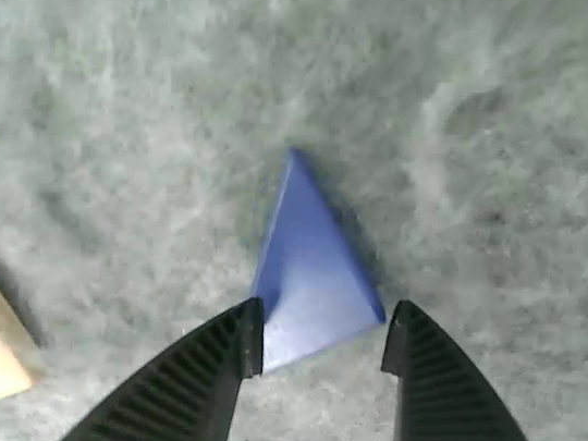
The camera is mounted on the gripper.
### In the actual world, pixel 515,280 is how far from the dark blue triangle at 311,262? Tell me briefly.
Just about 51 millimetres.

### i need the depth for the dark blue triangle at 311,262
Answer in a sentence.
It's about 122 millimetres away.

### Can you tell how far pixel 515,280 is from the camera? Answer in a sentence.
I'd say 125 millimetres.

